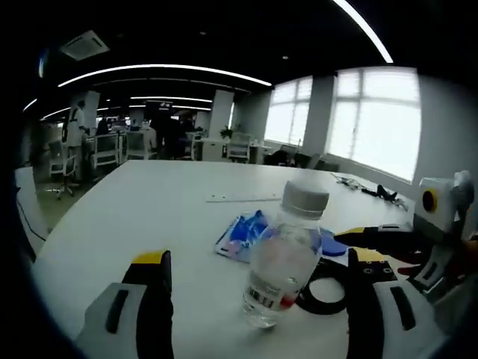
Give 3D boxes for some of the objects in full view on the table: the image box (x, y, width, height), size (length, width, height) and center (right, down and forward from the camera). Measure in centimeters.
1. clear plastic bottle: [243, 181, 86, 147], [4.9, 2.4, 17.9], [2.7, 9.2, 11.3] cm

